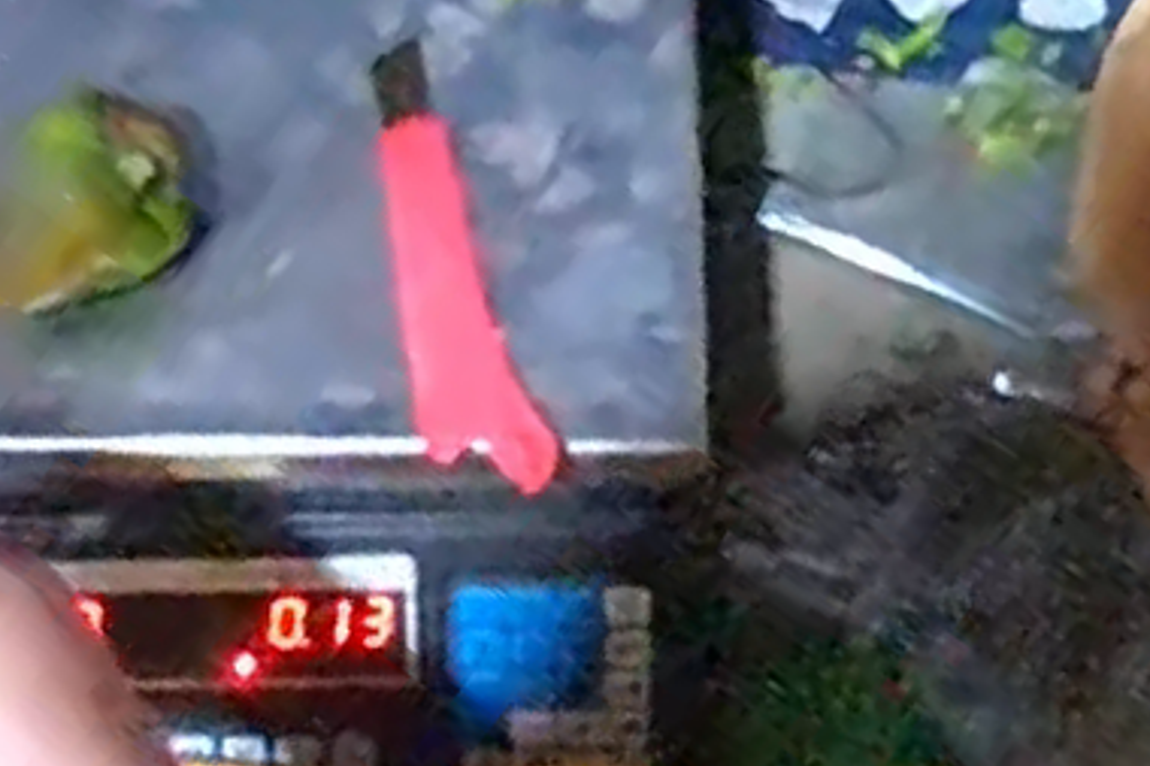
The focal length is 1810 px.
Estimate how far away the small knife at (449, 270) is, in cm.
53.5
